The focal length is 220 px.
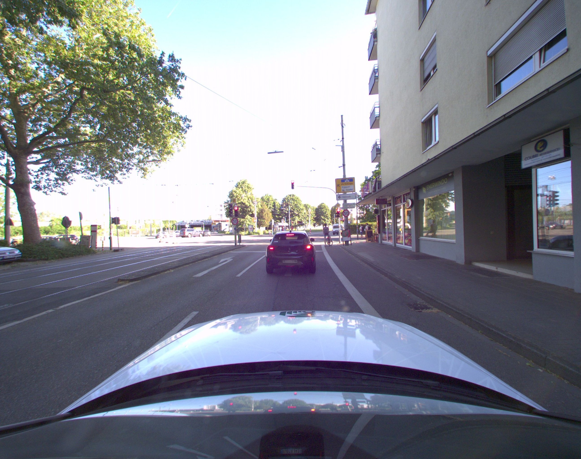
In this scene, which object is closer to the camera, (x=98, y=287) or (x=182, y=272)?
(x=98, y=287)

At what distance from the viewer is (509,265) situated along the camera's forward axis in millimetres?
6130

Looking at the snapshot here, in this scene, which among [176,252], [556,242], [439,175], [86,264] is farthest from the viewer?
[176,252]

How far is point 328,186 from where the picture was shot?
1760 centimetres

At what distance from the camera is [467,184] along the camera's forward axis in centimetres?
703

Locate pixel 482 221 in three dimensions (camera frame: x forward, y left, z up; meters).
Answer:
(6.99, -6.03, 0.23)

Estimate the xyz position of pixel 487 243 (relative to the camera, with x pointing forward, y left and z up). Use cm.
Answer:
(697, -619, -48)

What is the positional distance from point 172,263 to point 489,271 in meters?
11.0

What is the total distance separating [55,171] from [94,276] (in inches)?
690

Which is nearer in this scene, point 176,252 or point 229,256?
point 229,256

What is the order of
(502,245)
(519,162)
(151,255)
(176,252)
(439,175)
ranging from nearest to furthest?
(519,162)
(502,245)
(439,175)
(151,255)
(176,252)

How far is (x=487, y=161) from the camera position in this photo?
6.95 metres

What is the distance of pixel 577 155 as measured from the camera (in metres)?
3.92

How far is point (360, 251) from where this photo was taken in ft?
39.7

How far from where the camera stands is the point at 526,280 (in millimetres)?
4847

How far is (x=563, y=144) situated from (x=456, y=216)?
340 cm

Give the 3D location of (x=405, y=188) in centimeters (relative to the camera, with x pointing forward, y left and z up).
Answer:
(1105, -565, 201)

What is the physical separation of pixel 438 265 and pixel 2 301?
11354 mm

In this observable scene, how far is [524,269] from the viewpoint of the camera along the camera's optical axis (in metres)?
5.51

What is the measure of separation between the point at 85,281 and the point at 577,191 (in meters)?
12.1

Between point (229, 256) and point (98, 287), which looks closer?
point (98, 287)

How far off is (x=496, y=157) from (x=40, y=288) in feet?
43.4

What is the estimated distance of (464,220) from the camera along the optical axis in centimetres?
706
